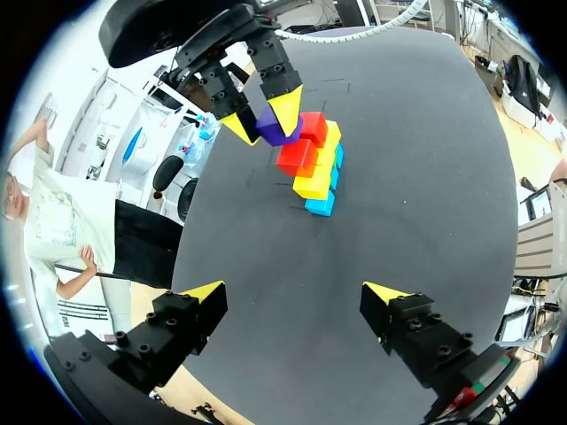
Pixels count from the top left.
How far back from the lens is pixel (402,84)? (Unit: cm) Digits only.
25.4

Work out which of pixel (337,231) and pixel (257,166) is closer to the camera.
pixel (337,231)

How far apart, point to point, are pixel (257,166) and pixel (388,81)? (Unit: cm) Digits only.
33.1

